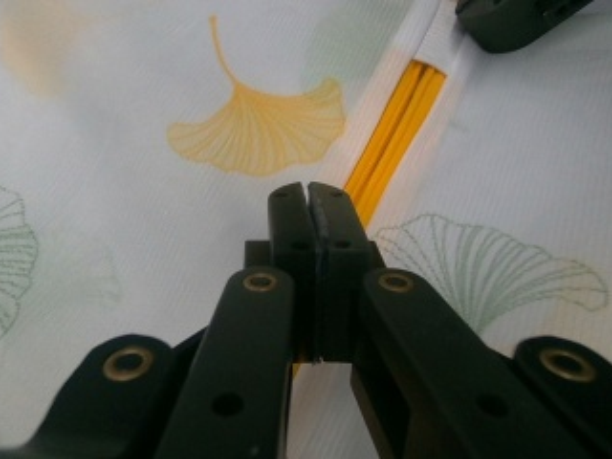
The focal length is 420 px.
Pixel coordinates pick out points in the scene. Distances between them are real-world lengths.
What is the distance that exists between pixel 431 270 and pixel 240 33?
0.317 ft

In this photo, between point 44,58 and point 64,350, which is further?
point 44,58

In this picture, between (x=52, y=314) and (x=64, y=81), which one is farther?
(x=64, y=81)

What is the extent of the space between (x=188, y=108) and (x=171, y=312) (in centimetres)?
6.2

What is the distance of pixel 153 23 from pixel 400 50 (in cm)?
8.3

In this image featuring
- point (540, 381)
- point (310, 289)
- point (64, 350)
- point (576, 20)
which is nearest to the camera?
point (540, 381)

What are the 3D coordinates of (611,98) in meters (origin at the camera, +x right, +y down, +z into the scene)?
(0.094, -0.040, 0.134)

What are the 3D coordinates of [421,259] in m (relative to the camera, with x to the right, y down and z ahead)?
(0.031, 0.008, 0.113)

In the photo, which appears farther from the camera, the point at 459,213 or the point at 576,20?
the point at 576,20

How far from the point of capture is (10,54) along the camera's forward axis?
13.0 cm

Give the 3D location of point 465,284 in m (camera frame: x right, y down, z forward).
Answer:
(0.041, 0.014, 0.111)

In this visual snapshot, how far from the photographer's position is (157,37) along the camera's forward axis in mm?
133

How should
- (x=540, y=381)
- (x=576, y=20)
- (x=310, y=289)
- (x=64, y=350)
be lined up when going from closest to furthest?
(x=540, y=381), (x=310, y=289), (x=64, y=350), (x=576, y=20)

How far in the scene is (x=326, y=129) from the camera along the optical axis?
125 mm

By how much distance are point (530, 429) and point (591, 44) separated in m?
0.14

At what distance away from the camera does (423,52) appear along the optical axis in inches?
5.34

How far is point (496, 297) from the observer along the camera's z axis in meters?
0.11

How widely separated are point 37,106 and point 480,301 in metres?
0.14

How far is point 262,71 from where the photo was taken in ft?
0.43

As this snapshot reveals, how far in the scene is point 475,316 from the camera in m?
0.11

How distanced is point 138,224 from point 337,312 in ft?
0.21

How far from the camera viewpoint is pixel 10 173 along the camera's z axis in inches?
4.54

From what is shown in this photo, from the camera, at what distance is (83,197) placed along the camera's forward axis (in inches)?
4.47
